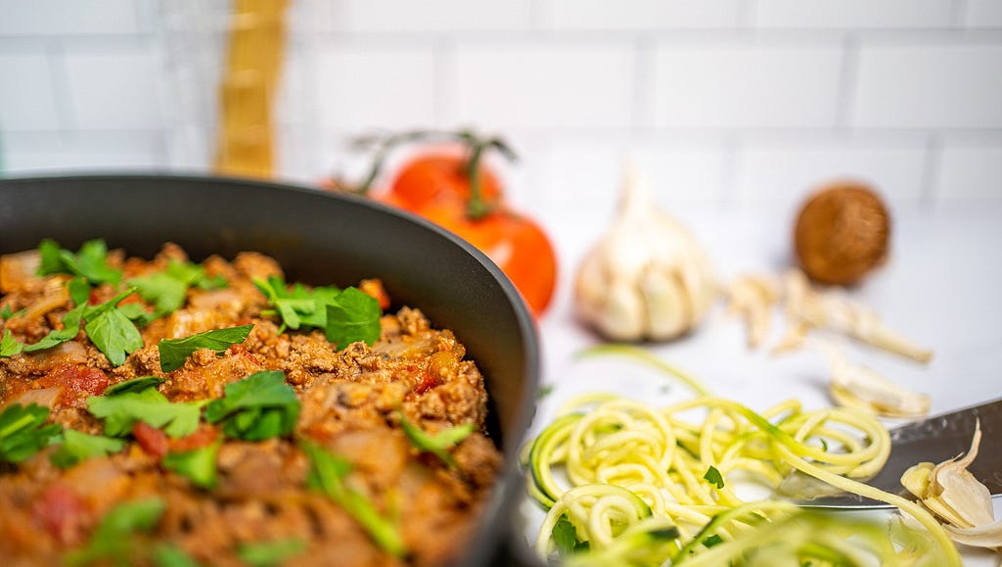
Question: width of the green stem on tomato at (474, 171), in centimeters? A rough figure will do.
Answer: 2 centimeters.

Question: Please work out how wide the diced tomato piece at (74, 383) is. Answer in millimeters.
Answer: 12 millimeters.

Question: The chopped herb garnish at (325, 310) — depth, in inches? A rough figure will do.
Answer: 13 inches.

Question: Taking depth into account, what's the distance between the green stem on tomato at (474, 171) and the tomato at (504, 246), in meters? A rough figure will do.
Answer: 0.04 meters.

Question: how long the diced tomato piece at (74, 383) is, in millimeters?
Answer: 20 millimeters.

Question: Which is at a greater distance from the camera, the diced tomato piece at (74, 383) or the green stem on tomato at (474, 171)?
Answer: The green stem on tomato.

